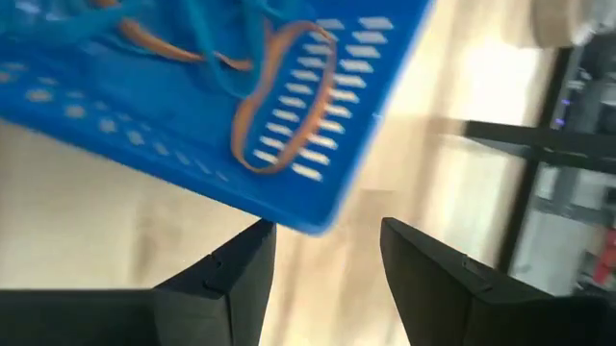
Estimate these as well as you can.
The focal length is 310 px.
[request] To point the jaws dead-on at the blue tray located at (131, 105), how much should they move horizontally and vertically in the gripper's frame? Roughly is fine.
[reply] Left by 8 cm and up by 4 cm
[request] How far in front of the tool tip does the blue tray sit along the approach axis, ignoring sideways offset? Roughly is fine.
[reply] ~2 cm
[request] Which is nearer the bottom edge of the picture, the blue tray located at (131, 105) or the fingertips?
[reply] The fingertips
